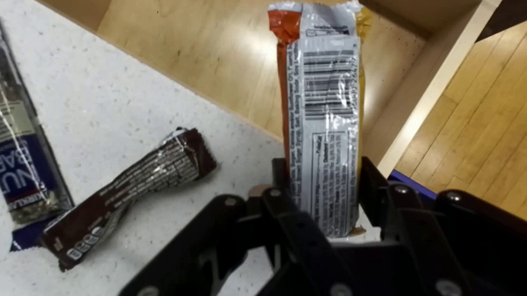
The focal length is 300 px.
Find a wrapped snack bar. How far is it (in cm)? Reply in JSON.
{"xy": [323, 90], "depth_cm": 13.9}
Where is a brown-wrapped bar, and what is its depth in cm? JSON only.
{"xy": [135, 189], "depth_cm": 17.5}
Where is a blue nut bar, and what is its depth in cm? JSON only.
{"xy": [22, 152], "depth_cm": 19.9}
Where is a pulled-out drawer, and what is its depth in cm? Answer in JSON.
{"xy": [197, 49], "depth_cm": 35.2}
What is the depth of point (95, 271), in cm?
21.8
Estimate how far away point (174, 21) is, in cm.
35.3
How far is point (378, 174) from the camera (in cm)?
14.2
